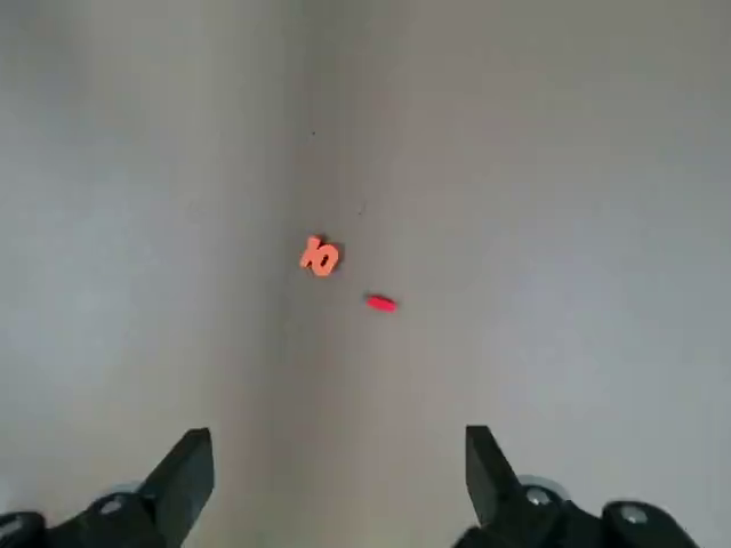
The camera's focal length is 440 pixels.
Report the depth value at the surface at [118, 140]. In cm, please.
Approximately 49.4 cm.
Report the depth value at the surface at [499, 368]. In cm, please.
Approximately 54.0 cm.
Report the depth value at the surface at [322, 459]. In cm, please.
Approximately 57.4 cm.
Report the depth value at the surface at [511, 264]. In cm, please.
Approximately 51.3 cm.
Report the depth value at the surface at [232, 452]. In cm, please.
Approximately 57.6 cm.
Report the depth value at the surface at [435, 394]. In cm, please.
Approximately 55.0 cm.
